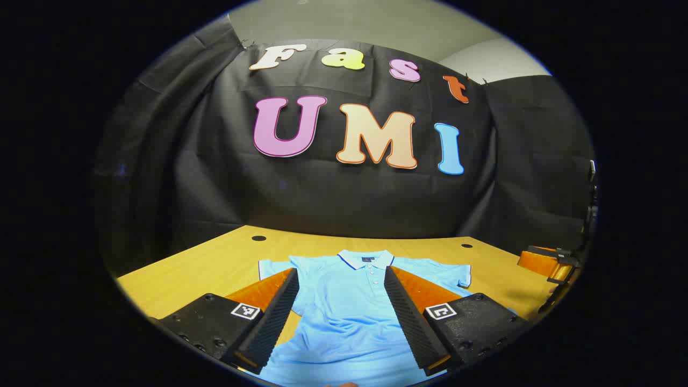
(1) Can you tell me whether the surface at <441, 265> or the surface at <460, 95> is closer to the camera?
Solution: The surface at <441, 265> is in front.
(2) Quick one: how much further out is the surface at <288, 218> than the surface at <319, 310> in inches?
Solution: 17.6 in, approximately.
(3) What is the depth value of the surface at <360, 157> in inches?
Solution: I'd say 25.8 in.
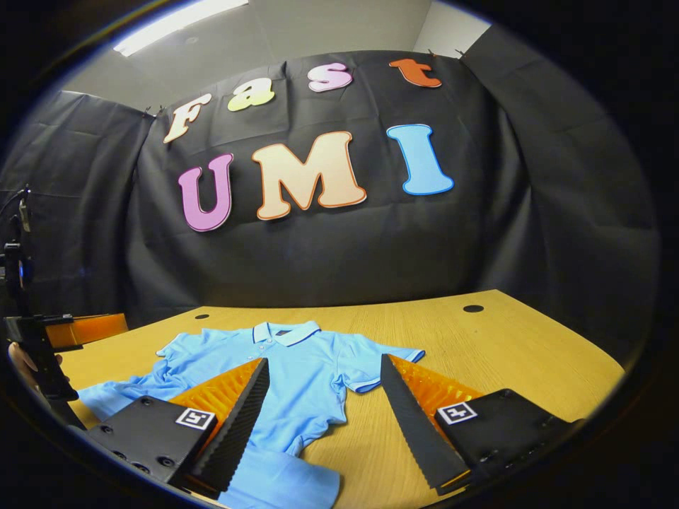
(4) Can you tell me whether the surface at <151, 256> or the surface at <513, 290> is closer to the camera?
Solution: The surface at <513, 290> is in front.
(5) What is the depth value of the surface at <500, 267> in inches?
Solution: I'd say 25.6 in.
